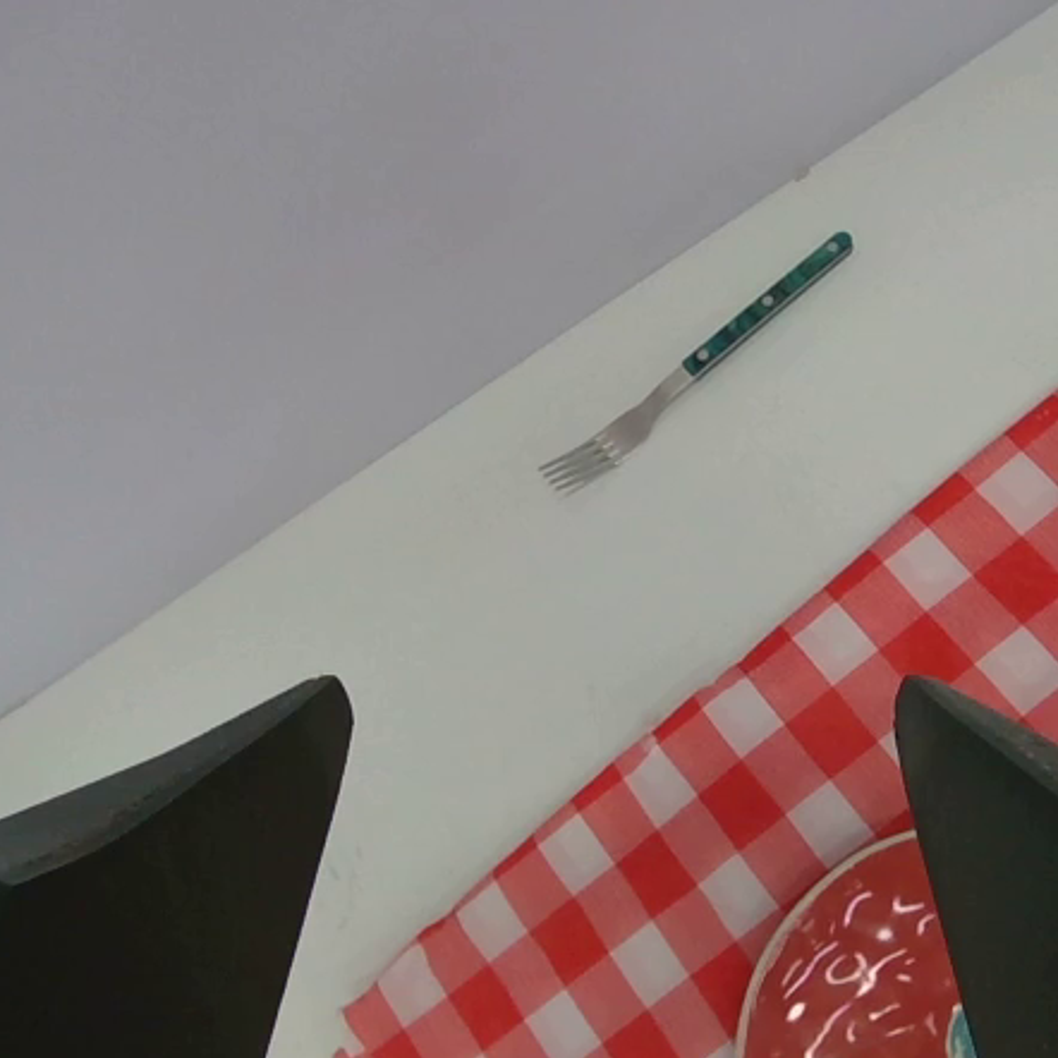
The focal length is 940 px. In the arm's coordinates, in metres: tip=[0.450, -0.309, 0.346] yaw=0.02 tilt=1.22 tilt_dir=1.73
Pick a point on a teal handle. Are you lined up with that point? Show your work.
Teal handle: at (731, 336)
Spot straight below the gripper: (887, 825)
Offset right in the picture ≈ -0.061 m
Offset up in the picture ≈ 0.269 m
Picture right, in the arm's axes = (cos(yaw), sin(yaw)) = (cos(0.02), sin(0.02)) = (1.000, 0.020)
Picture up, in the arm's axes = (-sin(yaw), cos(yaw)) = (-0.020, 1.000)
Move = offset right × picture right + offset up × picture up = -0.061 × (1.000, 0.020) + 0.269 × (-0.020, 1.000) = (-0.066, 0.268) m
New position = tip + move = (0.450, -0.309) + (-0.066, 0.268) = (0.384, -0.041) m
Distance to move = √((-0.066)² + 0.268²) = 0.276 m
Lined up (within 0.02 m)? 0.276 ≥ 0.02, so no
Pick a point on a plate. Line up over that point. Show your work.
Plate: at (853, 1028)
Spot straight below the gripper: (887, 825)
Offset right in the picture ≈ -0.021 m
Offset up in the picture ≈ -0.088 m
Picture right, in the arm's axes = (cos(yaw), sin(yaw)) = (cos(0.02), sin(0.02)) = (1.000, 0.020)
Picture up, in the arm's axes = (-sin(yaw), cos(yaw)) = (-0.020, 1.000)
Move = offset right × picture right + offset up × picture up = -0.021 × (1.000, 0.020) + (-0.088) × (-0.020, 1.000) = (-0.019, -0.088) m
New position = tip + move = (0.450, -0.309) + (-0.019, -0.088) = (0.431, -0.397) m
Distance to move = √((-0.019)² + (-0.088)²) = 0.090 m
Lined up before the move (within 0.02 m)? 0.090 ≥ 0.02, so no
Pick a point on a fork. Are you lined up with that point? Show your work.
Fork: at (582, 465)
Spot straight below the gripper: (887, 825)
Offset right in the picture ≈ -0.155 m
Offset up in the picture ≈ 0.208 m
Picture right, in the arm's axes = (cos(yaw), sin(yaw)) = (cos(0.02), sin(0.02)) = (1.000, 0.020)
Picture up, in the arm's axes = (-sin(yaw), cos(yaw)) = (-0.020, 1.000)
Move = offset right × picture right + offset up × picture up = -0.155 × (1.000, 0.020) + 0.208 × (-0.020, 1.000) = (-0.159, 0.205) m
New position = tip + move = (0.450, -0.309) + (-0.159, 0.205) = (0.291, -0.104) m
Distance to move = √((-0.159)² + 0.205²) = 0.259 m
Lined up (within 0.02 m)? 0.259 ≥ 0.02, so no
